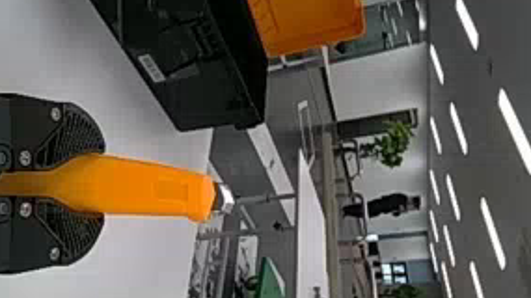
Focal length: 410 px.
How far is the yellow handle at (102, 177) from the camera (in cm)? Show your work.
Physical size ≈ 2.9 cm
Endpoints: (100, 211), (104, 155)
Size in the image = √((104 − 100)² + (211 − 155)²) = 56 px
Depth = focal length × physical size / size in the image = 410 × 2.9 / 56 = 21.2 cm
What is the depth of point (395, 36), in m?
8.670
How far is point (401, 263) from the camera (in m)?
10.906
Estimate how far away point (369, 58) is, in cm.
903.0
